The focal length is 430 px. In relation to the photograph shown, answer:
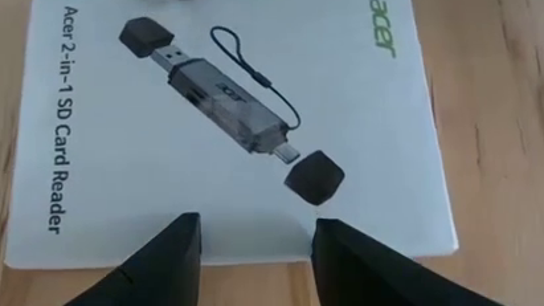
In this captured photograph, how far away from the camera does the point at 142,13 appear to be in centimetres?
11.6

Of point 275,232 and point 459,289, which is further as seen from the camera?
point 275,232

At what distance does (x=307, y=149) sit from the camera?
0.363 ft

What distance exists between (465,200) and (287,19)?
6.8cm

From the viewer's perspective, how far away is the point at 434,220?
0.357 feet

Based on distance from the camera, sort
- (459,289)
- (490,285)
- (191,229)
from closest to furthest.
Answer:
(459,289) < (191,229) < (490,285)

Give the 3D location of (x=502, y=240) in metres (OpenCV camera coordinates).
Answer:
(0.059, 0.023, 0.120)

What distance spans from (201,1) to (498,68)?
0.087m

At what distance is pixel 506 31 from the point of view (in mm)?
135

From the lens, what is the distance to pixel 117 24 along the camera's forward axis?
114 millimetres

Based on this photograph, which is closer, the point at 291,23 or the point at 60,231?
the point at 60,231

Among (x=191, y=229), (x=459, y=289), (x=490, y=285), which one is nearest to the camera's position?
(x=459, y=289)

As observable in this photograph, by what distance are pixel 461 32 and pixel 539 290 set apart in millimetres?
73

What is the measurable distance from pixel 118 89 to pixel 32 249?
45mm

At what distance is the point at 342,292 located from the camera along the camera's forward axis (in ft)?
0.284

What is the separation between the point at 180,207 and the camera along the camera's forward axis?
0.104 metres

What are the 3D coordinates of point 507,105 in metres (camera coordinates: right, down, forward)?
(0.065, -0.013, 0.129)

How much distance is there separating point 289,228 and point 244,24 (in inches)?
2.21

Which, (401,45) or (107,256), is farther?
(401,45)

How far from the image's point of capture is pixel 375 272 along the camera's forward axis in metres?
0.075

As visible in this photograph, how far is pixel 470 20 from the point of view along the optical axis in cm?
13.5

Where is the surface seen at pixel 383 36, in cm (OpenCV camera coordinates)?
(2.9, -3.1, 12.1)
